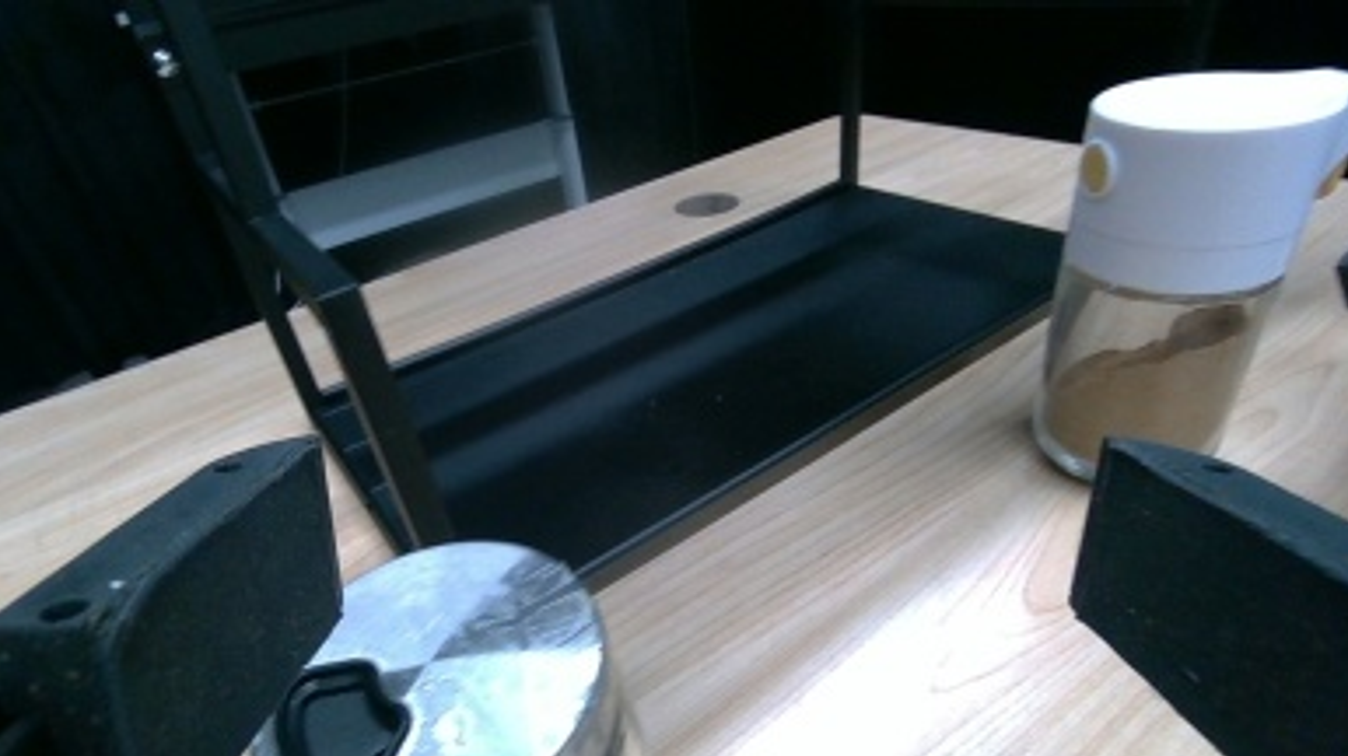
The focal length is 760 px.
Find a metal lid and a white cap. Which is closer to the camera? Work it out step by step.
Metal lid: pixel (470, 621), depth ≈ 12.3 cm
White cap: pixel (1216, 148), depth ≈ 19.9 cm
Comparison: 12.3 < 19.9
Closer to the camera: metal lid
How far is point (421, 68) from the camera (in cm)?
186.9
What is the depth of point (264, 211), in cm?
22.4
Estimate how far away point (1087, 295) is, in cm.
24.6
